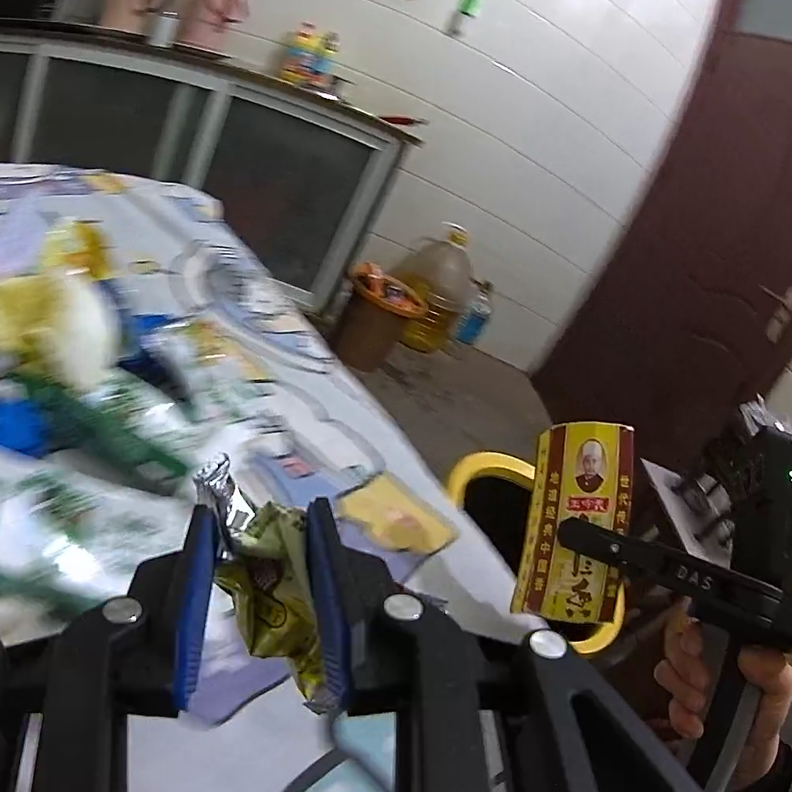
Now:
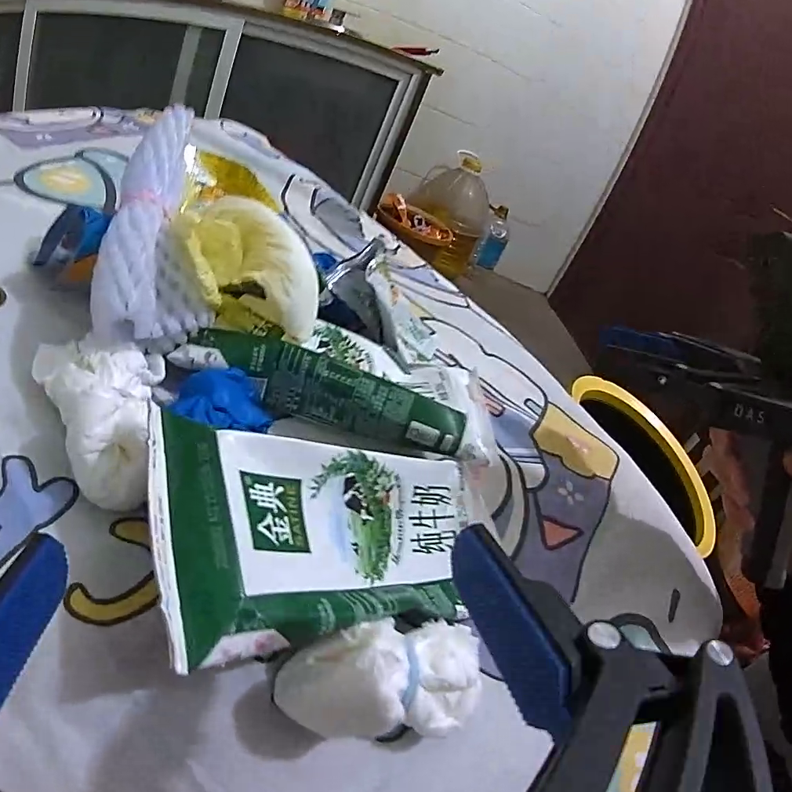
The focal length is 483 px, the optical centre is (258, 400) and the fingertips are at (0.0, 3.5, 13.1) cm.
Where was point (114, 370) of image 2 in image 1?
out of view
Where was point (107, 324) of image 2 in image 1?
out of view
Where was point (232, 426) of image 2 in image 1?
out of view
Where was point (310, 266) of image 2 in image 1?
[103, 326]
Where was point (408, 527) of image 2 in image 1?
[106, 544]
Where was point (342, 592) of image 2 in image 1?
[5, 565]
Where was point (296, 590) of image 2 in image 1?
out of view
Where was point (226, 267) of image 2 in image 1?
[25, 322]
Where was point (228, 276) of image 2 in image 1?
[22, 329]
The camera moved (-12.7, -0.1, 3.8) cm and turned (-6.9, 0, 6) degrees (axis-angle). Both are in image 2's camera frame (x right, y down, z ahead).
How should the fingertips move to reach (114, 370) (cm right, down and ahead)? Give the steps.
Match in image 1: out of view, so can't triangulate
Estimated depth ≈ 19.0 cm
Right of the camera ≈ -5.9 cm
Down from the camera ≈ -1.2 cm
Offset = (right, down, depth) − fingertips = (-5.9, -1.2, 19.0) − (0.0, 3.5, 13.1) = (-5.9, -4.7, 5.9) cm
Between the fingers? no
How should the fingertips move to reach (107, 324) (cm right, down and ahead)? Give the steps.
Match in image 1: out of view, so can't triangulate
Estimated depth ≈ 18.8 cm
Right of the camera ≈ -6.2 cm
Down from the camera ≈ -3.1 cm
Offset = (right, down, depth) − fingertips = (-6.2, -3.1, 18.8) − (0.0, 3.5, 13.1) = (-6.2, -6.6, 5.7) cm
Between the fingers? no
